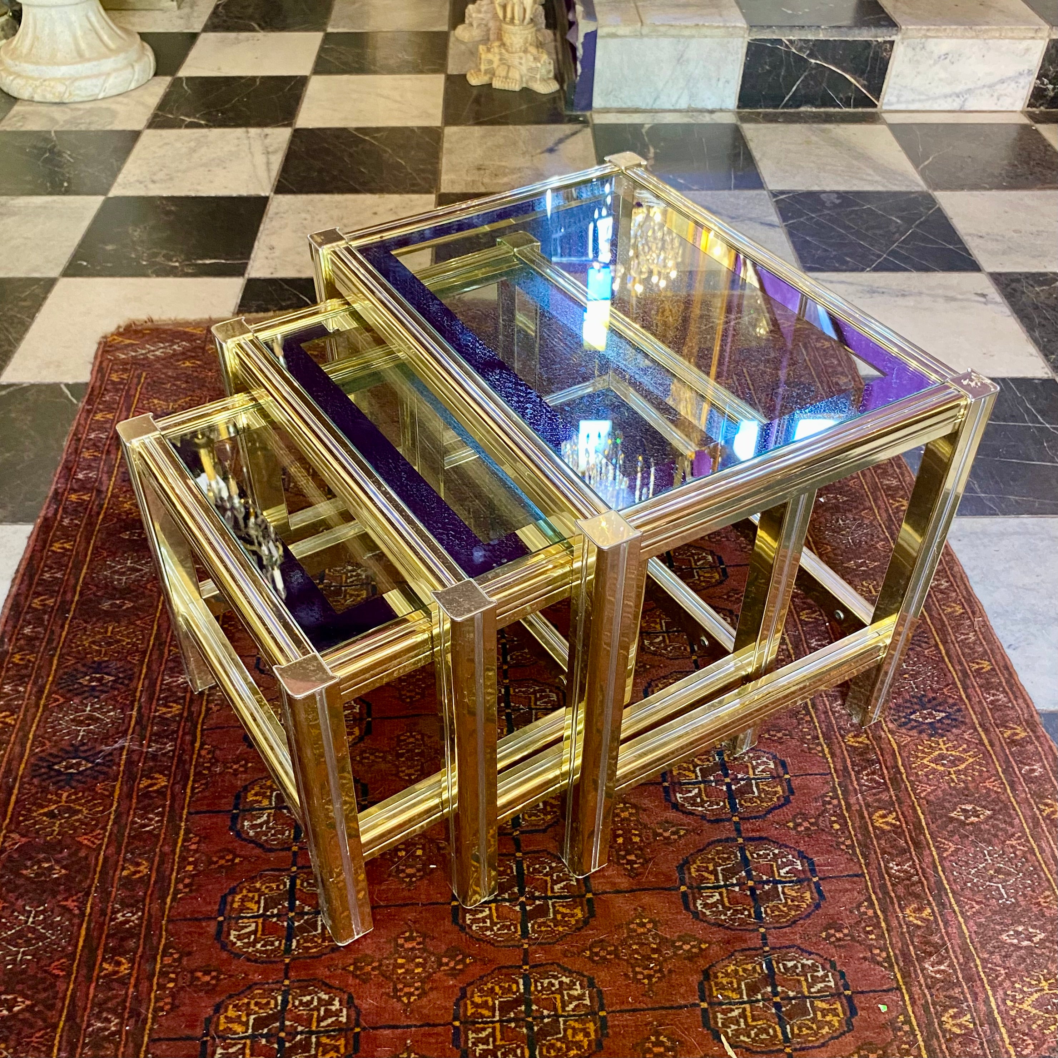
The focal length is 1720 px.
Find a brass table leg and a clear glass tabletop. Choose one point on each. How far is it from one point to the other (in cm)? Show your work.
Brass table leg: pixel (600, 681), depth ≈ 154.1 cm
Clear glass tabletop: pixel (637, 336), depth ≈ 168.5 cm
Difference in the image plane ≈ 32.9 cm
Depth difference = 168.5 - 154.1 = 14.4 cm
Total distance = √(difference in the image plane² + depth difference²) = √(32.9² + 14.4²) = 35.9 cm
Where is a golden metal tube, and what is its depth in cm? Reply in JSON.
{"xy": [525, 746], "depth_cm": 166.6}
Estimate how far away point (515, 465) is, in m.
1.540
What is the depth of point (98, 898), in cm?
168.7
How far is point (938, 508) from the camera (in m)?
1.683
